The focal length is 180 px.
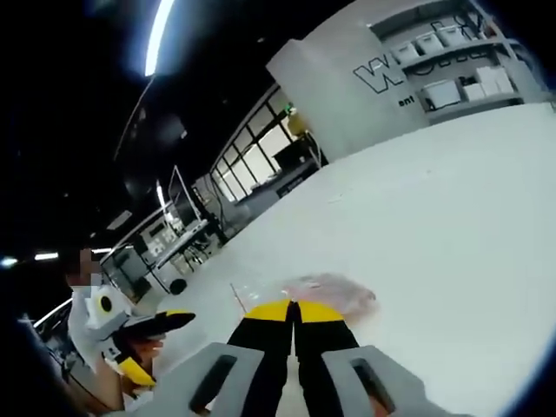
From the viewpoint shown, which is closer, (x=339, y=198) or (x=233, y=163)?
(x=339, y=198)

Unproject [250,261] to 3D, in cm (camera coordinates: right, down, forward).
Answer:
(-9.2, 11.2, 42.4)

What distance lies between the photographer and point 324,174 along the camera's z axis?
0.906 m

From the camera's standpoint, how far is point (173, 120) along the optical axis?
1.669ft

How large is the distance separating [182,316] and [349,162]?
2.881 feet

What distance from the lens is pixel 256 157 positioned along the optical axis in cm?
468.7

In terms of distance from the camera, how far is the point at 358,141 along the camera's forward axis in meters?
2.358

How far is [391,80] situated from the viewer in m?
1.639

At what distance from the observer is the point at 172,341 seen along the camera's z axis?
249mm

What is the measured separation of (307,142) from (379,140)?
1.079 metres

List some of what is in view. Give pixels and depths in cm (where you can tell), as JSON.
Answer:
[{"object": "white table", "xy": [452, 217]}, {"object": "bag", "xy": [326, 294], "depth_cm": 19.1}]

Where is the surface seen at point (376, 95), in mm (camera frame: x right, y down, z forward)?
(1190, -1637, 1882)

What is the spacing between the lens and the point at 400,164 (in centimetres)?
41.4

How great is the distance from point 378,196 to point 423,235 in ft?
0.579

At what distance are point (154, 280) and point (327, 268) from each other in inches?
155.64

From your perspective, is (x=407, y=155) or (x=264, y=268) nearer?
(x=264, y=268)

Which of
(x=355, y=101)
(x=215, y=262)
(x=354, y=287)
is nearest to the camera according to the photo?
(x=354, y=287)

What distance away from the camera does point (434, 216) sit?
0.189m
